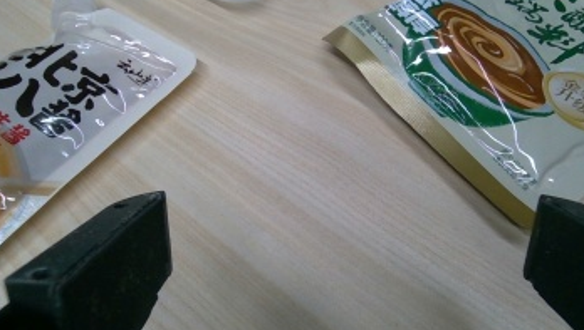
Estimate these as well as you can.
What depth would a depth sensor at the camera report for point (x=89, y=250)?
About 6.2 cm.
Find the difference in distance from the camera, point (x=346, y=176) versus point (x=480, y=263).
Point (x=346, y=176) is farther by 2.3 cm.
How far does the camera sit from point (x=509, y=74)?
About 14.5 cm from the camera.
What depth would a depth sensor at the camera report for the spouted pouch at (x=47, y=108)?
Roughly 15.7 cm from the viewpoint.
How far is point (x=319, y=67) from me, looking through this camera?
Roughly 17.4 cm from the viewpoint.
